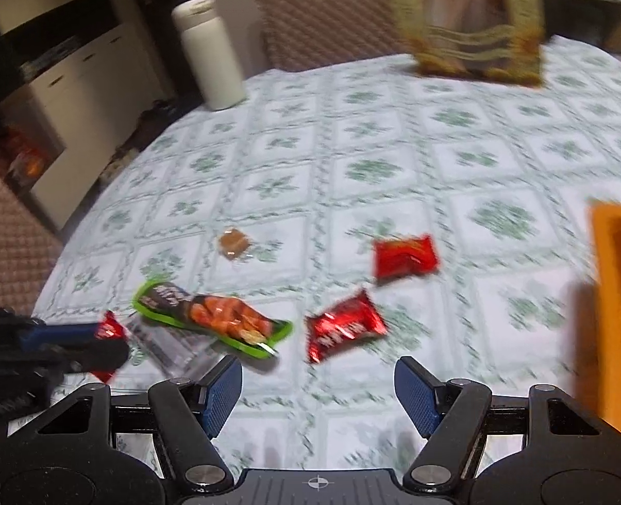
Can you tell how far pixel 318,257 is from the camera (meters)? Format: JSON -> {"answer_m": 0.300}
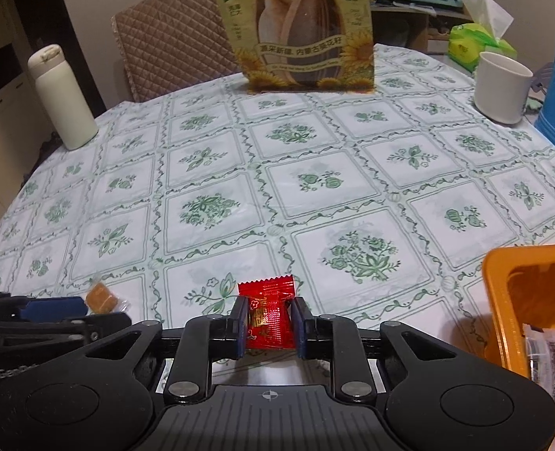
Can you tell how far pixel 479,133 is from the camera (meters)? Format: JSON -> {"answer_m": 0.290}
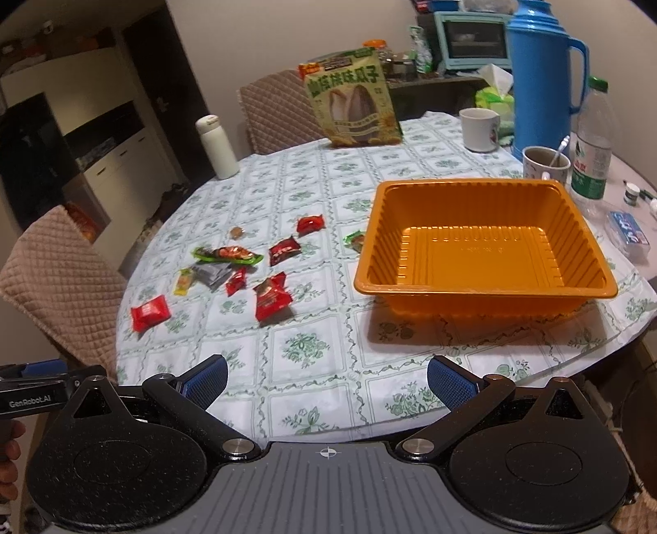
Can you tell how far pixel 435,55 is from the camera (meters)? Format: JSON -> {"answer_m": 1.068}
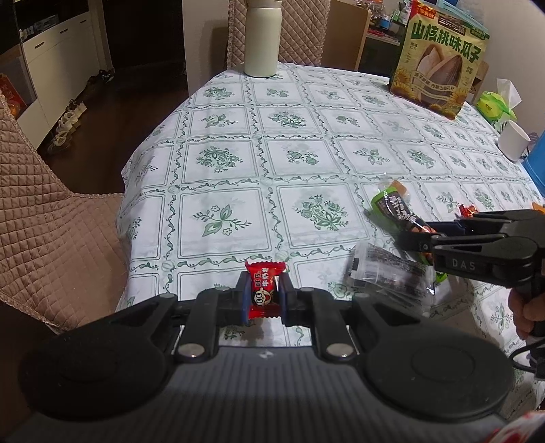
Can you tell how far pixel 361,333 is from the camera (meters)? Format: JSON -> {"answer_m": 0.077}
